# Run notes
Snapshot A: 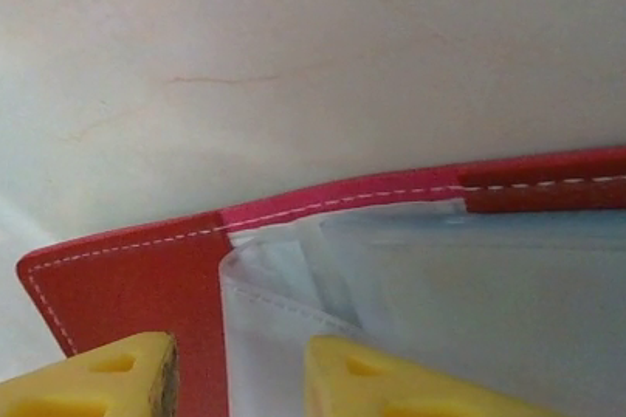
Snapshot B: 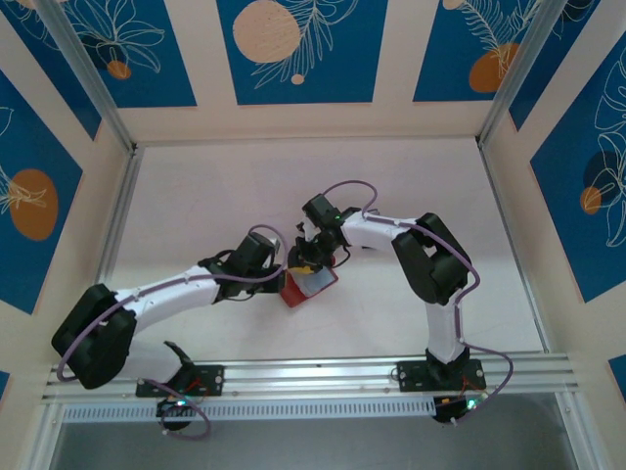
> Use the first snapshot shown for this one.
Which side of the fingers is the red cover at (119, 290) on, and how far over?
Left: 2.9 cm
